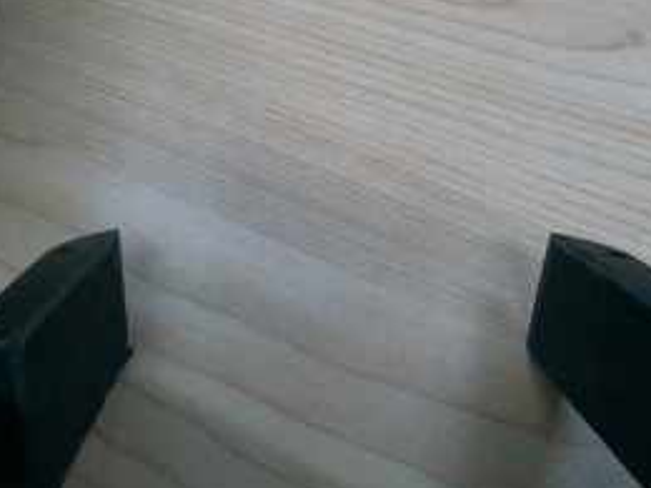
Question: Say which is nearer to the lens: pixel (x=161, y=93) or pixel (x=559, y=296).
Answer: pixel (x=559, y=296)

Question: Tell me how far into the scene pixel (x=121, y=103) sits, measured from the camera.
Answer: approx. 12.6 centimetres

Question: Give me the depth of pixel (x=522, y=161).
Answer: approx. 12.7 centimetres

Question: Looking at this photo, what's the depth of pixel (x=426, y=291)?
Answer: approx. 11.0 centimetres

Question: What's the camera depth reading for pixel (x=226, y=241)?
Answer: approx. 11.2 centimetres

Question: How far is pixel (x=321, y=188) from where the picture was taken?
Answer: approx. 11.9 centimetres

